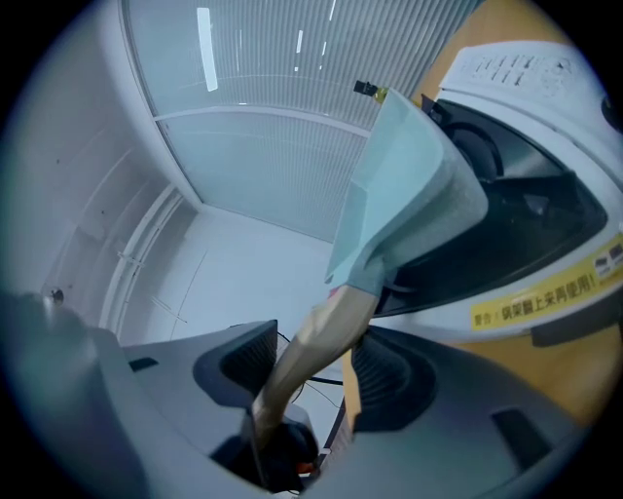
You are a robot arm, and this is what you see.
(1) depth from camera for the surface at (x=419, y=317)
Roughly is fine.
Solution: roughly 9 centimetres
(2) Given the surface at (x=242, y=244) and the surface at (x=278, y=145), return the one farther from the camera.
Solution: the surface at (x=242, y=244)
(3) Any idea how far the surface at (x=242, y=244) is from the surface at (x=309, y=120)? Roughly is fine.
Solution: roughly 135 centimetres
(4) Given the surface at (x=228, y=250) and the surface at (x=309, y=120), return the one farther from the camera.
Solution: the surface at (x=228, y=250)
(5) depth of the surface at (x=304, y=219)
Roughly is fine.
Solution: roughly 131 centimetres
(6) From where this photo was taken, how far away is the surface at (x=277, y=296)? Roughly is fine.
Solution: roughly 137 centimetres
